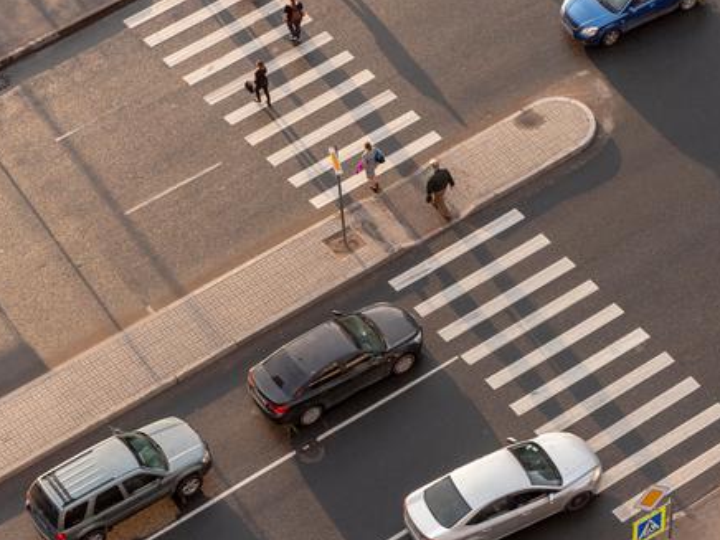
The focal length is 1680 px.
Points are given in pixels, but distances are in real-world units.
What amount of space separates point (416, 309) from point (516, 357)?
109 inches

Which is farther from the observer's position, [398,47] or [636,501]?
[398,47]

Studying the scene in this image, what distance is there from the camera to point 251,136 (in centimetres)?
4488

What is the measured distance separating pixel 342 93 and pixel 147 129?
534 cm

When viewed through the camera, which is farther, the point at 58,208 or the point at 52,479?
the point at 58,208

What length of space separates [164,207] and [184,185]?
86 cm

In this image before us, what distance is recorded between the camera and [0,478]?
3825cm

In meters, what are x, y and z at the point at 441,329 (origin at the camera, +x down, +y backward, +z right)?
(1.43, -40.41, 1.96)

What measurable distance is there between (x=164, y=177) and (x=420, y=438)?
34.7 feet

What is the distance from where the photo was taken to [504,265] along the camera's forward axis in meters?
41.6

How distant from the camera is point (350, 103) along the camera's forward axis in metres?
45.5

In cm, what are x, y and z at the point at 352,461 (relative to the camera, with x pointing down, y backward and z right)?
(432, -3814, -16)

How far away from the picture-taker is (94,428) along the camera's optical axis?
128 feet

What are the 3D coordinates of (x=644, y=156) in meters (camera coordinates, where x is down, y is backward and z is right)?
(-2.98, -43.73, 7.44)

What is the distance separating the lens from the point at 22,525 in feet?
123

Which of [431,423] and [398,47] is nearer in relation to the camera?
[431,423]

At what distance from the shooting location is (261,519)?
37364 millimetres

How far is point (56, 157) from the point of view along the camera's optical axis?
146 ft

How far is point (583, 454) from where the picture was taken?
36.9m

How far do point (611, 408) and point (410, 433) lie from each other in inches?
185

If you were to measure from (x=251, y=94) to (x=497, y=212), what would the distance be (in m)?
7.87
